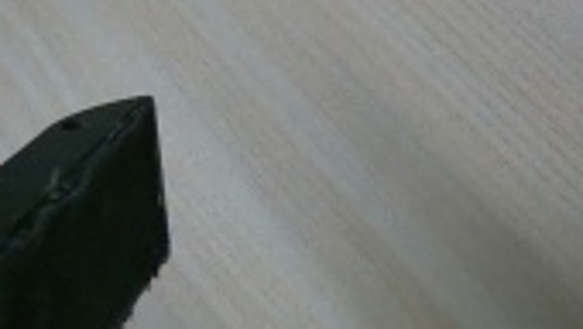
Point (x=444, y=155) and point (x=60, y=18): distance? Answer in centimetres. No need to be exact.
10

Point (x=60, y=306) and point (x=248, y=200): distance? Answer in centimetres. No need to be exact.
9

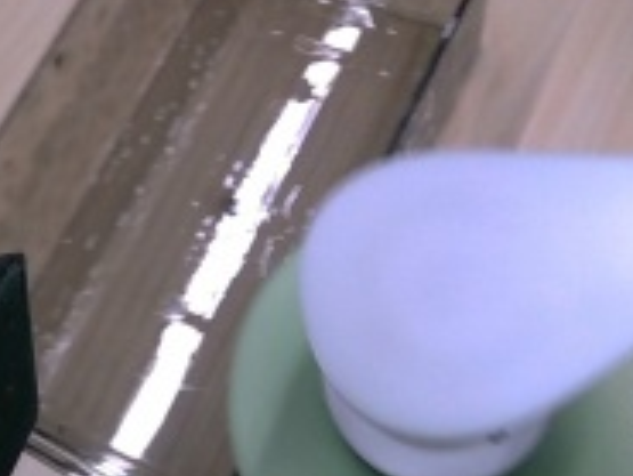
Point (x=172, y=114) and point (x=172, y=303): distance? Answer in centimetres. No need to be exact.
10

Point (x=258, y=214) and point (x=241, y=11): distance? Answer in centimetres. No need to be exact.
11

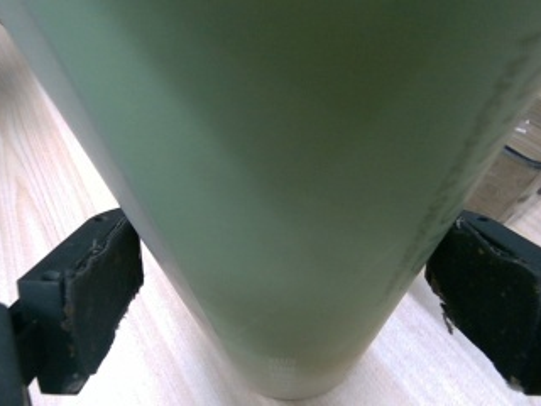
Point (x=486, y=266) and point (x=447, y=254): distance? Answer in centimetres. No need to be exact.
1

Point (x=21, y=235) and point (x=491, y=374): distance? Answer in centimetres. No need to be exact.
27

